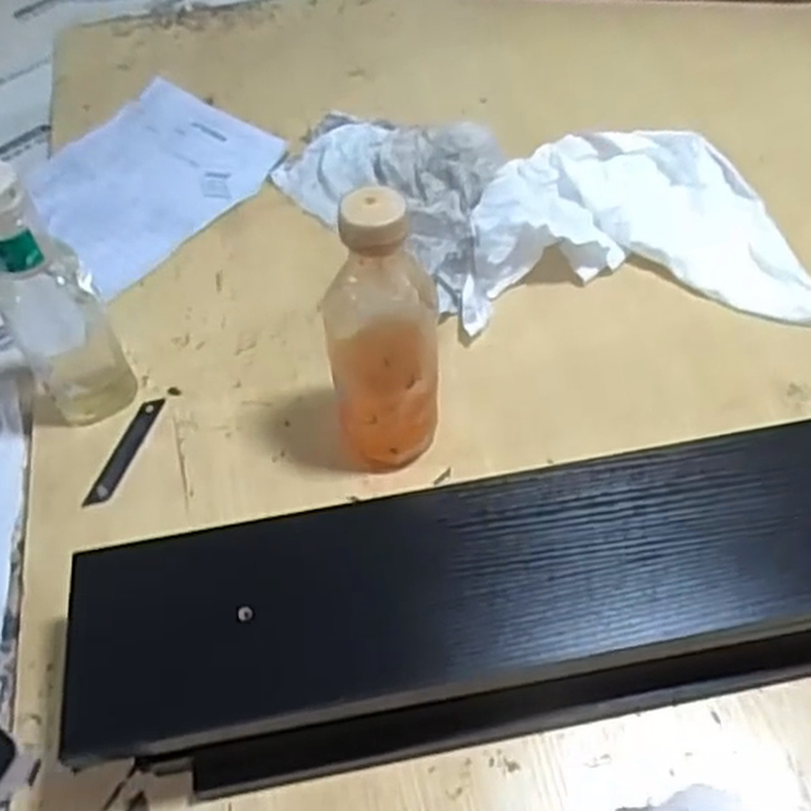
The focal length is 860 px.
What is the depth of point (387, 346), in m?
0.522
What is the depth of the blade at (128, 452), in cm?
64.3
